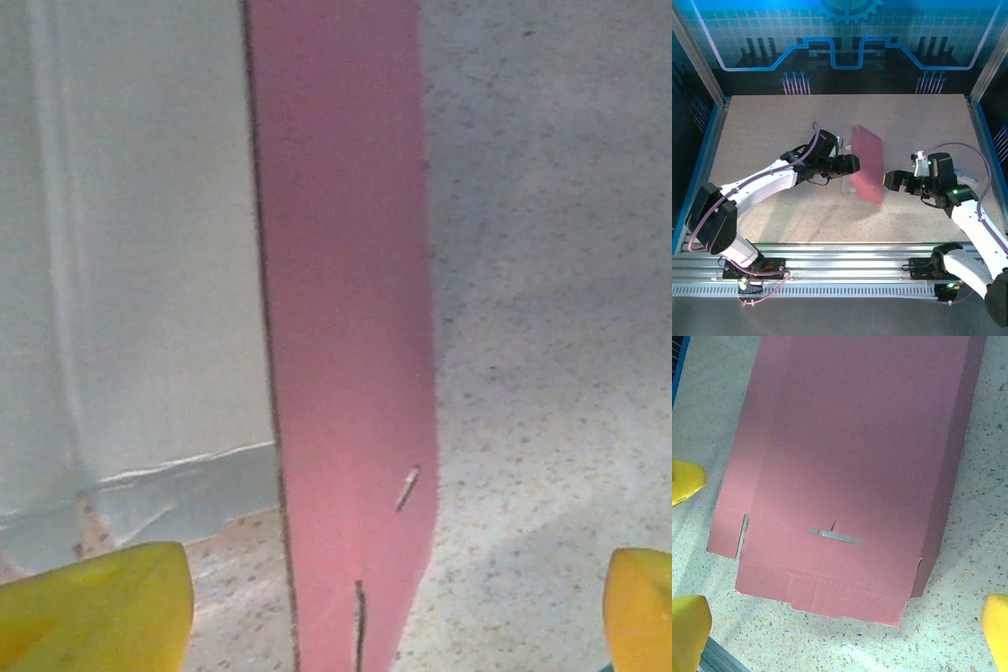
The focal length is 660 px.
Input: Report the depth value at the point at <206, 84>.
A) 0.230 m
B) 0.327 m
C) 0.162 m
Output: A
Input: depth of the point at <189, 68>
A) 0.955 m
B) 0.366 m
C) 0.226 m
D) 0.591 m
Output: C
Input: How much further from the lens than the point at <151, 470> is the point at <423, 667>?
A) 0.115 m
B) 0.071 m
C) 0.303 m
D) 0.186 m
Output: B
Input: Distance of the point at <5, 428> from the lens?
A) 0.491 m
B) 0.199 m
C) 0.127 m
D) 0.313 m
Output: B
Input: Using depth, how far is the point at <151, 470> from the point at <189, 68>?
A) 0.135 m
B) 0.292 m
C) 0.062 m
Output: A
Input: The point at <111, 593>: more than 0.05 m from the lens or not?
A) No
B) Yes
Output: B
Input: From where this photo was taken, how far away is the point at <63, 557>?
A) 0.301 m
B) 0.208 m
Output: B
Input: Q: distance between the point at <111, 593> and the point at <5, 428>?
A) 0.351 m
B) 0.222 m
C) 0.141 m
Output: C
